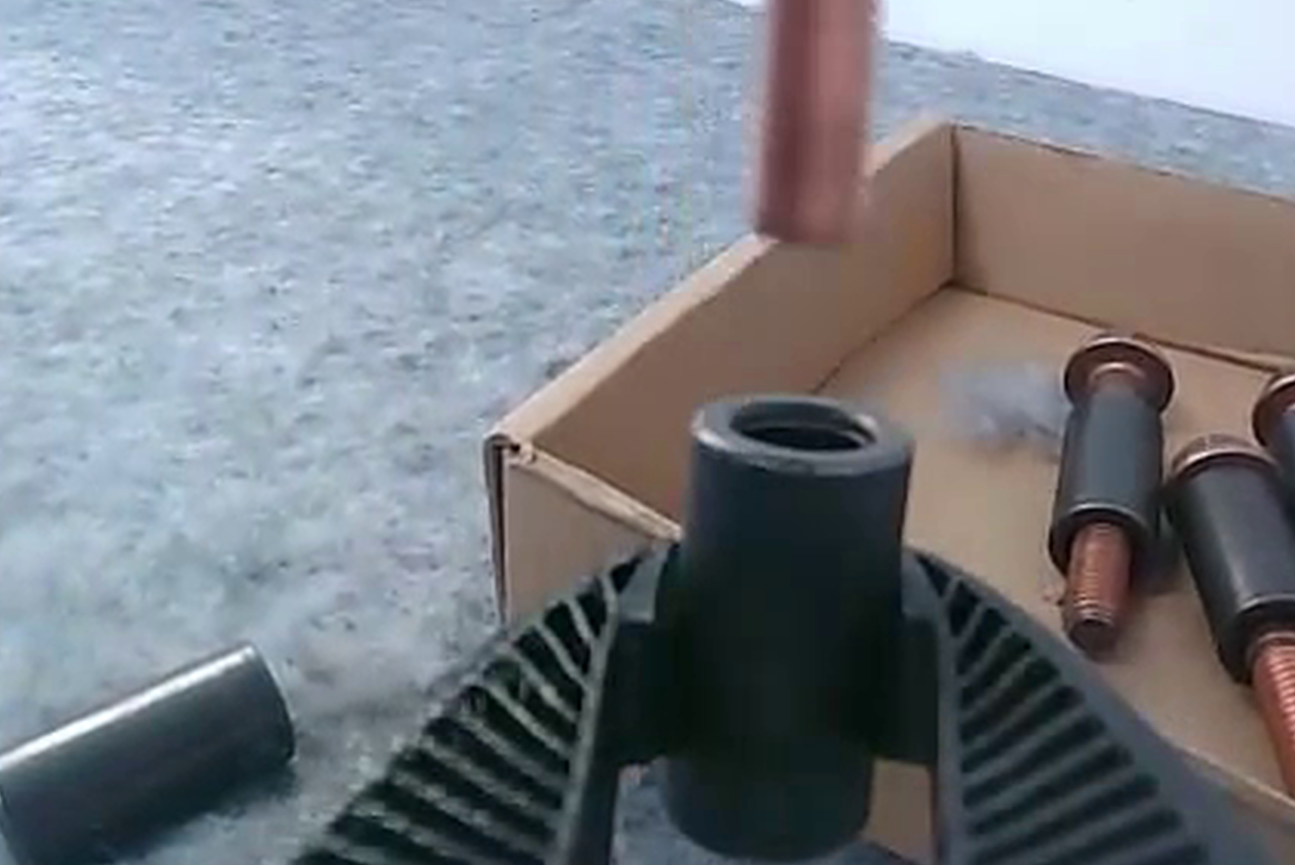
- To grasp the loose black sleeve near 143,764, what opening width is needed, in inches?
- 0.7 inches.
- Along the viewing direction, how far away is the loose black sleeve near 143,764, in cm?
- 18.7 centimeters.
